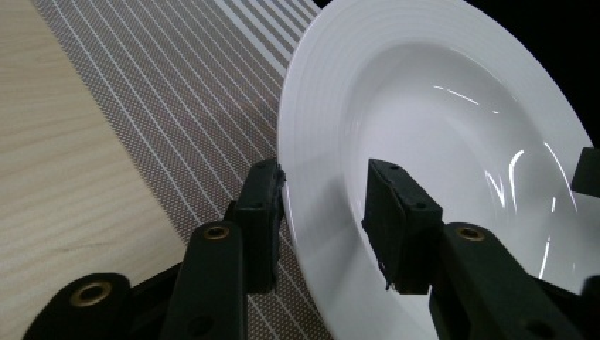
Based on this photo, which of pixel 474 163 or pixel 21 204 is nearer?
pixel 21 204

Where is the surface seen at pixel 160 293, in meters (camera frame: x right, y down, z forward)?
(-0.030, 0.027, 0.067)

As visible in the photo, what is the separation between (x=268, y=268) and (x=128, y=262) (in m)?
0.109

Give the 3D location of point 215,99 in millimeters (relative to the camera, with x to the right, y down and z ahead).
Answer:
(-66, -55, 238)

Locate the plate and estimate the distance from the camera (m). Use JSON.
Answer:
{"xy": [437, 121], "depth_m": 0.186}

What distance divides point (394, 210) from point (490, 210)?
14.0 centimetres

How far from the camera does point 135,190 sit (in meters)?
0.174

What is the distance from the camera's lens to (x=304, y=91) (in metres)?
0.115

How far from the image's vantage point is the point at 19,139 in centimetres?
16.4

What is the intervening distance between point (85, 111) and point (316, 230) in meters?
0.177

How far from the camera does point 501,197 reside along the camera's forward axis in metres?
0.188

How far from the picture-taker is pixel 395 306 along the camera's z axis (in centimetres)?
9.3

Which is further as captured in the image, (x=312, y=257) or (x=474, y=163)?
(x=474, y=163)

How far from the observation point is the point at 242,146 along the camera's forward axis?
221 mm

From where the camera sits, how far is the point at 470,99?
191 mm

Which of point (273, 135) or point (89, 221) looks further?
point (273, 135)

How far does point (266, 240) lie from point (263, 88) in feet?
0.700

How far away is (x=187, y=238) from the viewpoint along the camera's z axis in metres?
0.169
